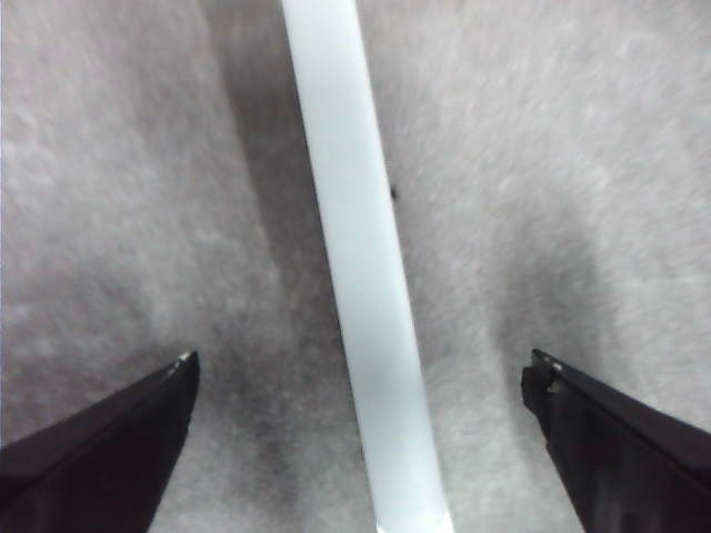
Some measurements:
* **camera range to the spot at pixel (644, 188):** 16.1 centimetres.
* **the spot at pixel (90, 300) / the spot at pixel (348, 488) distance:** 8.7 centimetres.
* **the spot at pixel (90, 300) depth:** 13.9 centimetres.
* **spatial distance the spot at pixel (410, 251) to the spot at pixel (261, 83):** 6.9 centimetres.
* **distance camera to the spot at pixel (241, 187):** 14.9 centimetres.
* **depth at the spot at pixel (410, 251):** 15.1 centimetres.
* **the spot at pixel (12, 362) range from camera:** 13.5 centimetres.
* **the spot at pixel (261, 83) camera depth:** 15.5 centimetres.
